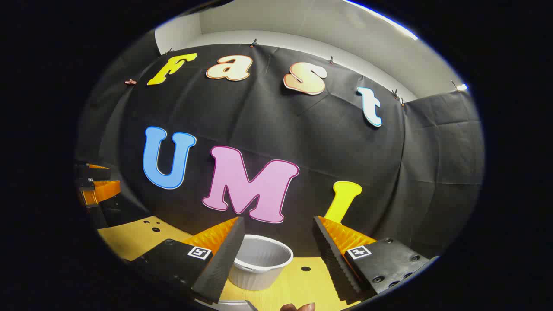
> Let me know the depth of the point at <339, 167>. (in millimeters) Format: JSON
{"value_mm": 538}
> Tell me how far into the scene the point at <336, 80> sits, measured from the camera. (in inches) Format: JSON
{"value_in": 22.1}
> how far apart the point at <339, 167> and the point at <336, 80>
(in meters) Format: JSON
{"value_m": 0.508}
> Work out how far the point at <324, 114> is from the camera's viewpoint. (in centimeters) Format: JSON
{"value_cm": 53.1}
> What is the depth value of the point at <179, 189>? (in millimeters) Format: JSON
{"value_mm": 490}
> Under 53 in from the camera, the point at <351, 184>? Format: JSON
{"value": true}
